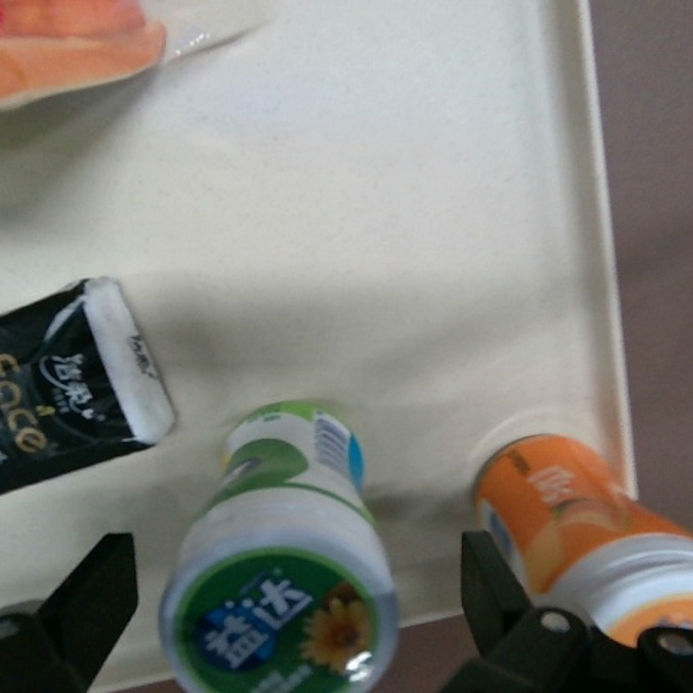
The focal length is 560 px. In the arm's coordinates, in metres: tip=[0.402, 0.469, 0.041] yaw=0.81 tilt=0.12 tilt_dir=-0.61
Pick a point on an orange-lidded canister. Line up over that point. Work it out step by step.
Orange-lidded canister: at (581, 545)
Going straight down, the gripper lands at: (303, 538)
Gap right in the picture ≈ 0.073 m
Gap up in the picture ≈ 0.003 m
Picture right, in the arm's axes = (cos(yaw), sin(yaw)) = (cos(0.81), sin(0.81)) = (0.689, 0.724)
Picture up, in the arm's axes = (-sin(yaw), cos(yaw)) = (-0.724, 0.689)
Move = gap right × picture right + gap up × picture up = 0.073 × (0.689, 0.724) + 0.003 × (-0.724, 0.689) = (0.048, 0.055) m
Goal = tip + move = (0.402, 0.469) + (0.048, 0.055) = (0.450, 0.524) m
Length of the move = √(0.048² + 0.055²) = 0.073 m
Already lined up (within 0.02 m)? 0.073 ≥ 0.02, so no
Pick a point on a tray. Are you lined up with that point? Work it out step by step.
Tray: at (342, 208)
Going straight down, the gripper lands at: (303, 538)
Gap right in the picture ≈ 0.014 m
Gap up in the picture ≈ 0.089 m
Picture right, in the arm's axes = (cos(yaw), sin(yaw)) = (cos(0.81), sin(0.81)) = (0.689, 0.724)
Picture up, in the arm's axes = (-sin(yaw), cos(yaw)) = (-0.724, 0.689)
Move = gap right × picture right + gap up × picture up = 0.014 × (0.689, 0.724) + 0.089 × (-0.724, 0.689) = (-0.055, 0.071) m
Goal = tip + move = (0.402, 0.469) + (-0.055, 0.071) = (0.347, 0.540) m
Length of the move = √((-0.055)² + 0.071²) = 0.090 m
Lined up (within 0.02 m)? 0.090 ≥ 0.02, so no
